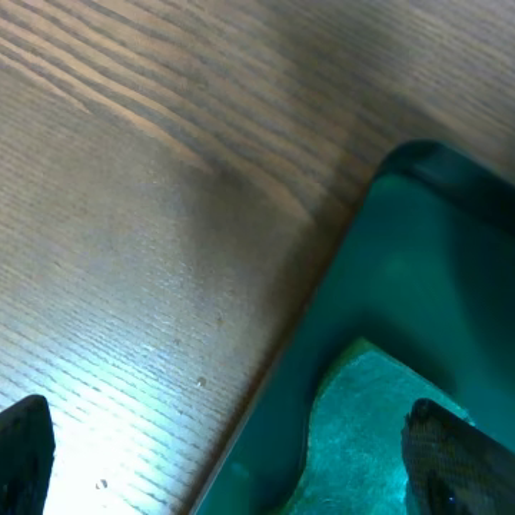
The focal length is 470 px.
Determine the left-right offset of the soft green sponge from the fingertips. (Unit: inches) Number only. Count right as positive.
2.4
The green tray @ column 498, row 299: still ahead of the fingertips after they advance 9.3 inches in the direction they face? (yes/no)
No
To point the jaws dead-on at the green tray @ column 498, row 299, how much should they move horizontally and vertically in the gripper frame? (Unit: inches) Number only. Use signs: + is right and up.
5.9, -2.4
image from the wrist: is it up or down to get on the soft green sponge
down
